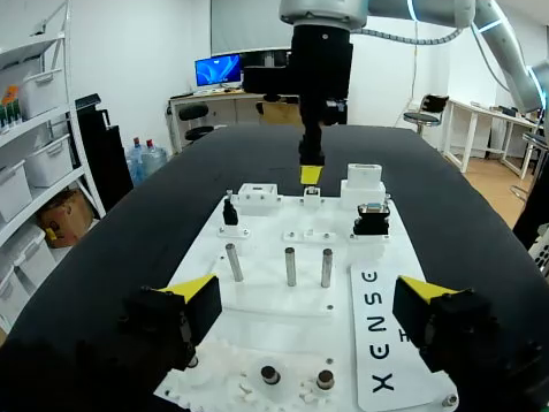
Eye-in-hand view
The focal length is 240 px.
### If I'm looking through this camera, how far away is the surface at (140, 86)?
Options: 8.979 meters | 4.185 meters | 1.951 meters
1.951 meters

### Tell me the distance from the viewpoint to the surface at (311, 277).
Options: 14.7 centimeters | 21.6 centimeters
21.6 centimeters

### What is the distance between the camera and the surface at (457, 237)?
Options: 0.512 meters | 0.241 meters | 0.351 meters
0.241 meters

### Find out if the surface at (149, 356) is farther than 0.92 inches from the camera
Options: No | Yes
Yes

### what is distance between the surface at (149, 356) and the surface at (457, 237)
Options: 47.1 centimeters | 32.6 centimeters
32.6 centimeters

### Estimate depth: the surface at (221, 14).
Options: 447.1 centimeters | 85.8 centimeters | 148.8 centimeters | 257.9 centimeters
257.9 centimeters

